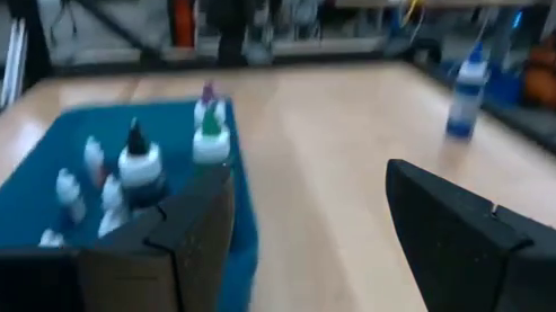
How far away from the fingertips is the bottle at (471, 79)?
41.4 centimeters in a straight line.
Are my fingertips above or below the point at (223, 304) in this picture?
In the picture, the fingertips are above the point at (223, 304).
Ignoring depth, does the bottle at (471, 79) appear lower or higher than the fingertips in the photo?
In the photo, the bottle at (471, 79) appears higher than the fingertips.
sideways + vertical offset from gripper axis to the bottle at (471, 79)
The gripper should go 23.1 centimeters to the right and 6.5 centimeters down.
